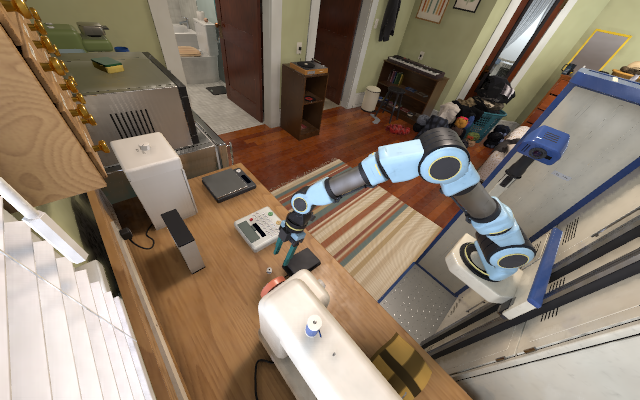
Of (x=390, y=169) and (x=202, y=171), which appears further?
(x=202, y=171)

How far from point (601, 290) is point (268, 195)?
3.564 feet

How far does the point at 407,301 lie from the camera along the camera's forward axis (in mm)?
1454

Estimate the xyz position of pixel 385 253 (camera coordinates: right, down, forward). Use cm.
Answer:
(54.6, 44.6, 188.8)

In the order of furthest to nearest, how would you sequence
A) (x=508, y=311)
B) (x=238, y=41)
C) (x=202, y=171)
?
(x=238, y=41) → (x=202, y=171) → (x=508, y=311)

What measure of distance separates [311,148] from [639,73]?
418.5cm

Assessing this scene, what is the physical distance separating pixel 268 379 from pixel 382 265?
134.5 cm

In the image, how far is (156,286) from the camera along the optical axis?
0.740 m

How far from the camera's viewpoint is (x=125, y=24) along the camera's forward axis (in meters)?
1.639

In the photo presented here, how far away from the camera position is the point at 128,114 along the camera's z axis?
878 millimetres

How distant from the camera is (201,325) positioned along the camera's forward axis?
0.682m

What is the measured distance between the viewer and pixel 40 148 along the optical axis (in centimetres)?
37.2

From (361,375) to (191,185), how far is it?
1.034 meters

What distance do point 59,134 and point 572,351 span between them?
1.044 metres

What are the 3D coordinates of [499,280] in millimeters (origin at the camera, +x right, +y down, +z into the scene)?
(549, 246, 693)

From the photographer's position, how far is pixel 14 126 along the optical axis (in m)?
0.340

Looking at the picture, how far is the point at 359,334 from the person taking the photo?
28.80 inches

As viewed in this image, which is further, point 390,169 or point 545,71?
point 545,71

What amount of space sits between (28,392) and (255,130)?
9.994ft

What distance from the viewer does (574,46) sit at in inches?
129.16

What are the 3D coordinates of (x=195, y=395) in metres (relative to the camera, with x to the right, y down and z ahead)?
(-0.315, 0.495, 0.573)

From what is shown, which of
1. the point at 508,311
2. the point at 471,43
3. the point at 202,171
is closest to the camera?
the point at 508,311

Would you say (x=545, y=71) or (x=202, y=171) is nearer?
(x=202, y=171)
